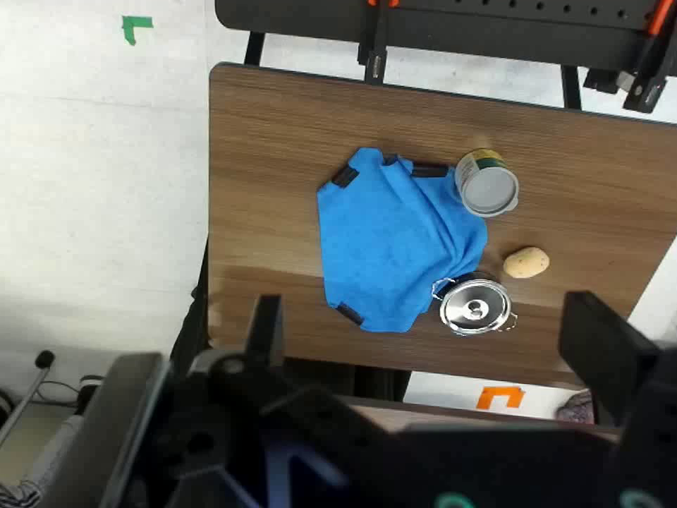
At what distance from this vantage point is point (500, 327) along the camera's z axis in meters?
0.814

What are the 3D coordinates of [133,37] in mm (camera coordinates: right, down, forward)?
(-508, -536, 1285)

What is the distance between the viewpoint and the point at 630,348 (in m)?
0.127

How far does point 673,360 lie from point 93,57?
148.3cm

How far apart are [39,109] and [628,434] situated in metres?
1.625

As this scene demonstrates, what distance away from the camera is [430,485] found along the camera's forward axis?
0.234ft

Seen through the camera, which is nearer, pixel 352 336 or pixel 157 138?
pixel 352 336

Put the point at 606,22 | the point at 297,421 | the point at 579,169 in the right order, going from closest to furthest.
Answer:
the point at 297,421, the point at 606,22, the point at 579,169

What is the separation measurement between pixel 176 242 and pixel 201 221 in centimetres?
11.9

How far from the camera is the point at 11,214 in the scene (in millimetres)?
1591

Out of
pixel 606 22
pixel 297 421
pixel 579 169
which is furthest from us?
pixel 579 169

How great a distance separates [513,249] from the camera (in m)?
0.734

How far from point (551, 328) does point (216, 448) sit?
2.610 feet

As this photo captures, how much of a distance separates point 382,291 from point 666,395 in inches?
27.17

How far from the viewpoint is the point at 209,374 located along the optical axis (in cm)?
11.2

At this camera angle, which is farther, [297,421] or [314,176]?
[314,176]

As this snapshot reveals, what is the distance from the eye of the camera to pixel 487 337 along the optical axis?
2.722 feet

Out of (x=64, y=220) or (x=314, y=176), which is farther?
(x=64, y=220)

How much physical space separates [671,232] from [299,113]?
530 mm

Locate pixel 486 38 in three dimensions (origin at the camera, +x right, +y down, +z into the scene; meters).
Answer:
(0.158, -0.230, 0.552)

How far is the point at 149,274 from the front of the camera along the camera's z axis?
5.551 ft

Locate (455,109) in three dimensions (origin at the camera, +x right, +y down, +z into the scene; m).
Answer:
(0.142, -0.176, 0.627)

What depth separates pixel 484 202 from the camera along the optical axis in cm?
62.2
